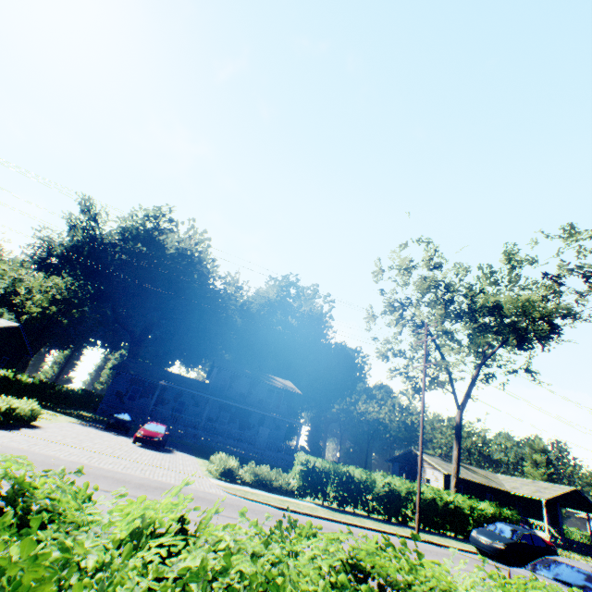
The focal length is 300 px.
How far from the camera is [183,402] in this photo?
33469 millimetres

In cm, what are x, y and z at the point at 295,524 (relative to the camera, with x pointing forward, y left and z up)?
(223, 0, -173)

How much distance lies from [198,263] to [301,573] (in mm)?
53052

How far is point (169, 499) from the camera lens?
6.22 feet

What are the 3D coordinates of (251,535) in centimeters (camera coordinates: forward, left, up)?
(212, 32, -172)

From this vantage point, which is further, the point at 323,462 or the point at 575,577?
the point at 323,462

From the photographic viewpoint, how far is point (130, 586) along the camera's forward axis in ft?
3.53

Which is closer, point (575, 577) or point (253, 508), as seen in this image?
point (575, 577)

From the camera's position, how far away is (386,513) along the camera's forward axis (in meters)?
17.5

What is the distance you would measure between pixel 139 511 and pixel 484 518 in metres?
26.5

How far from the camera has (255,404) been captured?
35.8 meters

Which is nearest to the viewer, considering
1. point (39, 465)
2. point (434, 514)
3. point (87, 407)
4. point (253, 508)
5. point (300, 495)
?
point (39, 465)

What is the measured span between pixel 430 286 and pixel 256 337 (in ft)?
142

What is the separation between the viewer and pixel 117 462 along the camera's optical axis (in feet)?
41.9

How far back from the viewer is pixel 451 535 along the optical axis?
1966cm

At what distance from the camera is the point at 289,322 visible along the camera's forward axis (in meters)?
57.6

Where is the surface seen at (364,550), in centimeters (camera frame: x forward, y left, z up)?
(219, -51, -188)

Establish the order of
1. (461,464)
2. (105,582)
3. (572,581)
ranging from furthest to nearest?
(461,464)
(572,581)
(105,582)

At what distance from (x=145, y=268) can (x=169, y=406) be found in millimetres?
21545

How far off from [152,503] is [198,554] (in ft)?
1.77

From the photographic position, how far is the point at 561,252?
22.3 metres

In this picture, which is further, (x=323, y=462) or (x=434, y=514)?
(x=434, y=514)

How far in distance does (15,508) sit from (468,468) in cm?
5420
